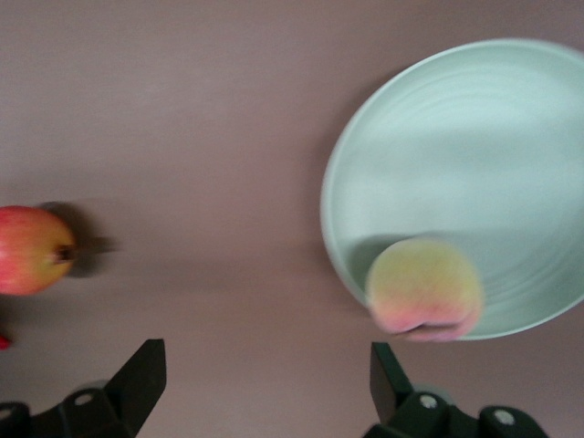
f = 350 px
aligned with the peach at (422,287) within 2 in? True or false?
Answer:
false
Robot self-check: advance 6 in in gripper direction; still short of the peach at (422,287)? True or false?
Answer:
false
